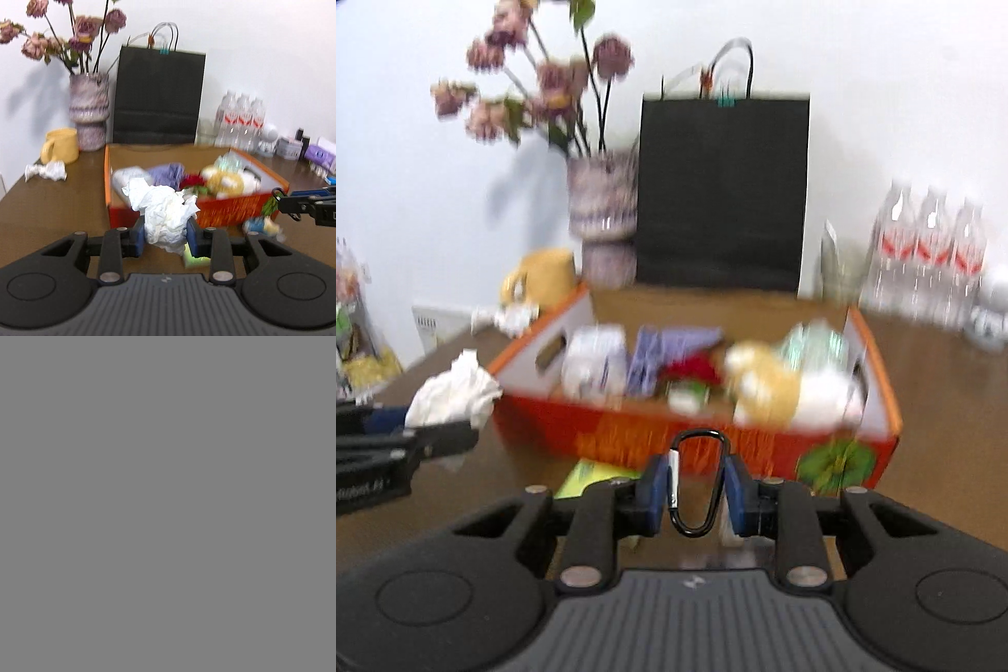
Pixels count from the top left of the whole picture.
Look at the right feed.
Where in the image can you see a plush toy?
[777, 388]

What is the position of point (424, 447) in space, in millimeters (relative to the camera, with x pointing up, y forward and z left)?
(-49, 151, 119)

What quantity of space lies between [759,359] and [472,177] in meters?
0.88

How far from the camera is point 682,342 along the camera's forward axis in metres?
0.39

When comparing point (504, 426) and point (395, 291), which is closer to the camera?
point (504, 426)

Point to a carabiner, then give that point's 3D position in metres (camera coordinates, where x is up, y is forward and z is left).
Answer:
(697,483), at (-0.115, 0.284, -0.020)

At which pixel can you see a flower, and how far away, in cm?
[692,370], 35.3 cm

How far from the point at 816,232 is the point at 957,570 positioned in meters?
0.63

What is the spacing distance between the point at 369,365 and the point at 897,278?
194.6 cm

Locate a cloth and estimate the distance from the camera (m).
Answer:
[666,346], 0.375 m

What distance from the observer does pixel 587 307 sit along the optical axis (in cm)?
48.7

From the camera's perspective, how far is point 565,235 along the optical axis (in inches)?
31.50

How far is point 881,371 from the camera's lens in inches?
11.44

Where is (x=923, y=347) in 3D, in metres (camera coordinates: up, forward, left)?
(-0.010, 0.478, -0.365)

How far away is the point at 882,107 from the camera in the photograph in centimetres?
46.6

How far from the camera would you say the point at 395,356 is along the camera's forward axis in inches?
55.02

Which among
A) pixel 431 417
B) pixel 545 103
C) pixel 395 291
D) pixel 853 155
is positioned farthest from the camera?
pixel 395 291

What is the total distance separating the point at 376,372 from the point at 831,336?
1.79m

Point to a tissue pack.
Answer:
(594, 362)

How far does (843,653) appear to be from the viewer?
3.3 cm

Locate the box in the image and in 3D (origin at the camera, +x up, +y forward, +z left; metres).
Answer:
(876,362), at (-0.021, 0.306, -0.180)

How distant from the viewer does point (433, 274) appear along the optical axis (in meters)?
1.05

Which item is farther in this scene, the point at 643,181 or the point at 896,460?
the point at 643,181
